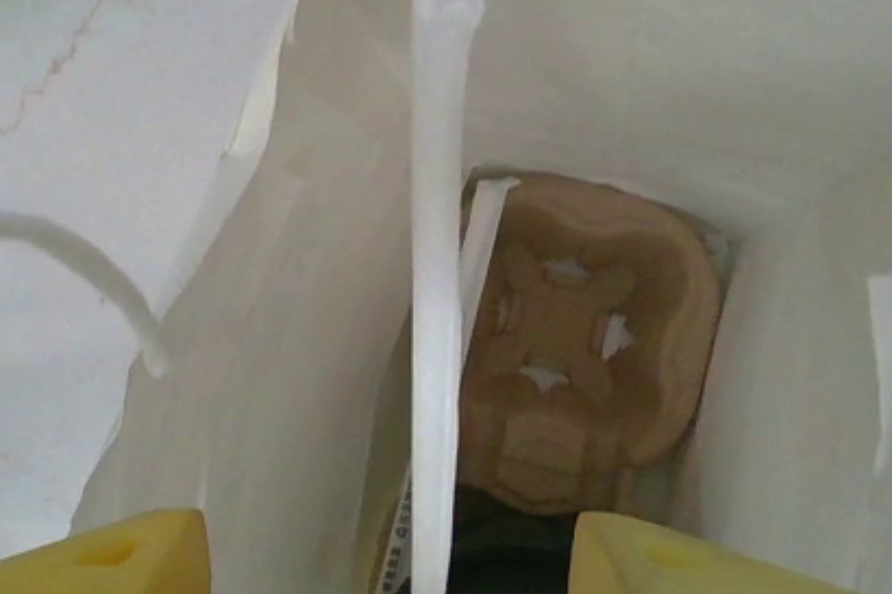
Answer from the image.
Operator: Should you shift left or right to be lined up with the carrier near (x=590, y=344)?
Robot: The answer is right.
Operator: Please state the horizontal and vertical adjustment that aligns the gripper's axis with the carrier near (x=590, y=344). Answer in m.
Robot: It's 0.086 m to the right and 0.128 m down.
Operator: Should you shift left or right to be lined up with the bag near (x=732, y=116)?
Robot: The answer is right.
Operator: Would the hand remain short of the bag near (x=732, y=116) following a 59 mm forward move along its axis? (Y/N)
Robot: Y
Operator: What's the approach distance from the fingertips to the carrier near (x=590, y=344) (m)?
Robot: About 0.237 m.
